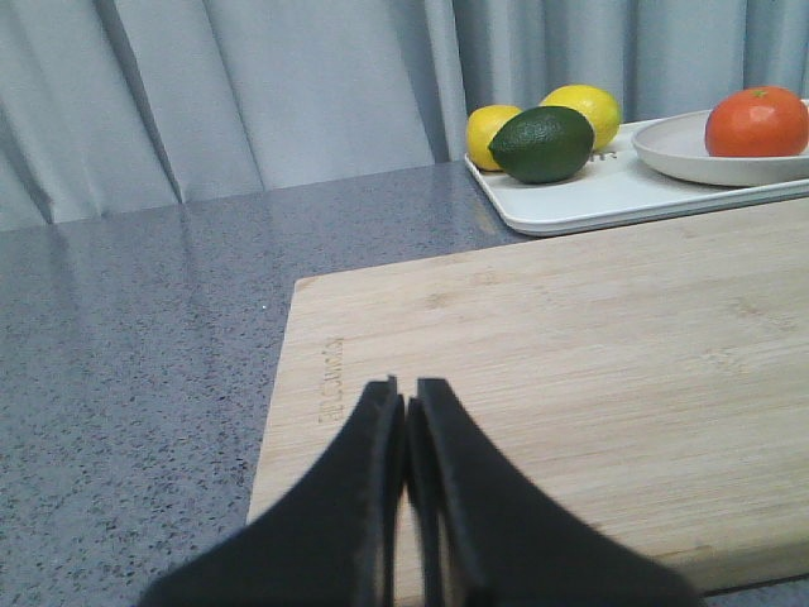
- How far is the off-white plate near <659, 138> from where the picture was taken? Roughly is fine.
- Around 58 cm.
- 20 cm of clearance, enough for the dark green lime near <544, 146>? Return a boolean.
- True
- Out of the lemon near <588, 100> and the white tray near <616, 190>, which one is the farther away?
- The lemon.
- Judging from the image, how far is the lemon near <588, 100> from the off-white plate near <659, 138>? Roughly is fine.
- Around 7 cm.
